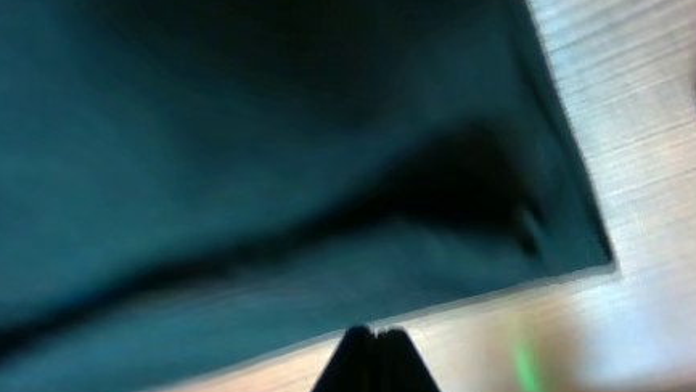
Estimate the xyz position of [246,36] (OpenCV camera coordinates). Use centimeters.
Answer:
(-2.1, -3.4, 11.0)

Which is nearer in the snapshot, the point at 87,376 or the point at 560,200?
the point at 560,200

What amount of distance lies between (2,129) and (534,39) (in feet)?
0.415

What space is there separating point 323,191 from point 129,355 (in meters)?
0.121

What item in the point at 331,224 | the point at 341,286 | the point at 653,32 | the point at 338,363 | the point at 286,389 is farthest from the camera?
the point at 286,389

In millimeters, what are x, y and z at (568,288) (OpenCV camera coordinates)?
(83, 35, 195)

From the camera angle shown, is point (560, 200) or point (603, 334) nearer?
point (560, 200)

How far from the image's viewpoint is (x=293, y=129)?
12.8 centimetres

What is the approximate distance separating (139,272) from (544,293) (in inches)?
5.65

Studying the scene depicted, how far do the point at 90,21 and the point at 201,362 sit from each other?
6.08 inches

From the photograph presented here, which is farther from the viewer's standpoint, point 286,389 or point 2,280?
point 286,389

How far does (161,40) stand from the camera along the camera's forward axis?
0.110 metres

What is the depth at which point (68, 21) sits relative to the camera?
0.107 m

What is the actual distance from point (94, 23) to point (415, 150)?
7.8cm

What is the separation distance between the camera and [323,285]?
179 millimetres

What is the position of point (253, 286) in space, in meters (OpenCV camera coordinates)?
(-0.032, 0.030, 0.179)

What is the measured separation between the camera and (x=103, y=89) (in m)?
0.119

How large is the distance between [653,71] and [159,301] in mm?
166

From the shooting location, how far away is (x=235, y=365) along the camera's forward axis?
226mm

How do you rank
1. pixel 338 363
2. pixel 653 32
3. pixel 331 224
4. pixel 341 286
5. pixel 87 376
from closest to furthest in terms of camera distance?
pixel 338 363 < pixel 653 32 < pixel 331 224 < pixel 341 286 < pixel 87 376

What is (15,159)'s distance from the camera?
135 millimetres

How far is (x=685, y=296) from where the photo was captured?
20.2 centimetres

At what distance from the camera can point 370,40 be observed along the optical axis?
0.111 m
